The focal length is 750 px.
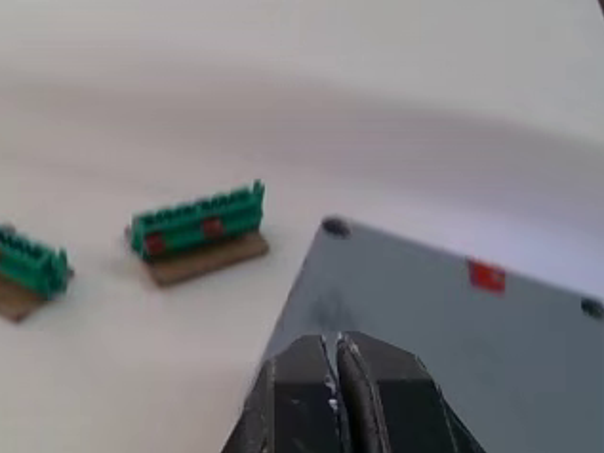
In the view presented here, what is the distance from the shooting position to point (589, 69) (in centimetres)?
42.8

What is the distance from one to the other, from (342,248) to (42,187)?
12.9cm

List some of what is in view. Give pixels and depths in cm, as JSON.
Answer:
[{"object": "lid", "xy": [492, 339], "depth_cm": 18.2}]

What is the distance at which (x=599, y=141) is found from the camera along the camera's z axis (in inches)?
14.65

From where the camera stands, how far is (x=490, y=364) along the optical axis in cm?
17.6

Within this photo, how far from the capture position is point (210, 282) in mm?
251

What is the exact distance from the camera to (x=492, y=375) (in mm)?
173

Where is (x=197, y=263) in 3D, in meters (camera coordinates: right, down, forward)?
(-0.035, 0.013, 0.250)

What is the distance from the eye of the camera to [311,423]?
0.232 feet

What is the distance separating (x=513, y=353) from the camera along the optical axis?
18.0 cm

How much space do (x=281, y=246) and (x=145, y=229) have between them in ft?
0.174

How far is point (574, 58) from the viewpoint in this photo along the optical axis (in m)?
0.438

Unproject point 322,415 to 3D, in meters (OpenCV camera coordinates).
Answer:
(0.002, 0.018, 0.072)
